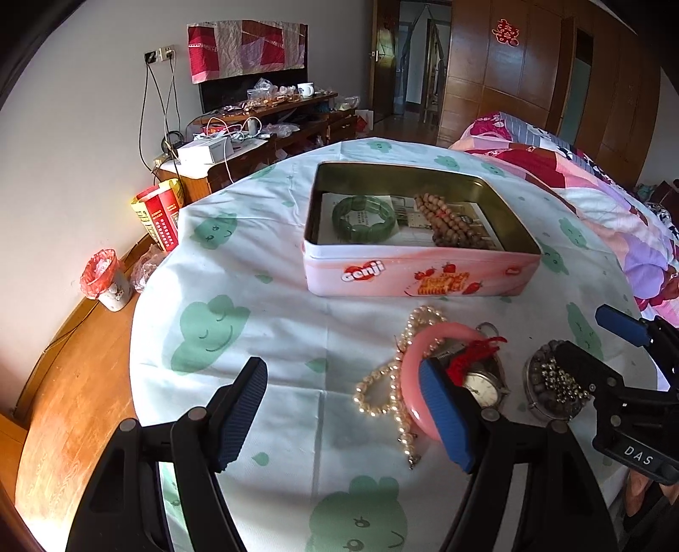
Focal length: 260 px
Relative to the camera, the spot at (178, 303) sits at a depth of 16.3 cm.
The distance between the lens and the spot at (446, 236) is 22.0 cm.
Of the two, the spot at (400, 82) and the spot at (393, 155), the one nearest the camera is the spot at (393, 155).
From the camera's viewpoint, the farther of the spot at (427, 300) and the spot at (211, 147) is the spot at (211, 147).
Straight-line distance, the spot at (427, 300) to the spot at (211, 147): 99.1 cm.
